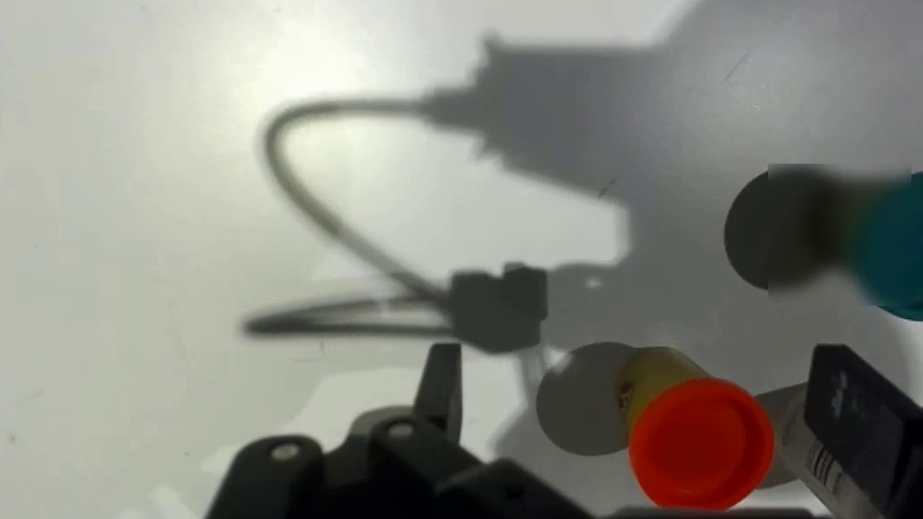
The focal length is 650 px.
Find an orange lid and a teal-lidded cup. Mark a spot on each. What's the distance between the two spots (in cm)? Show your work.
Orange lid: at (703, 442), depth: about 22.9 cm
Teal-lidded cup: at (911, 230), depth: about 21.7 cm
Gap across the image: about 10.0 cm
Depth gap = 22.9 - 21.7 = 1.2 cm
Straight-line distance = sqrt(gap across the image^2 + depth gap^2) = sqrt(10.0^2 + 1.2^2) = 10.1 cm
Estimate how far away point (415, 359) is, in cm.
26.7
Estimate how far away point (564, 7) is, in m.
0.237
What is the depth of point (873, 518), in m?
0.226
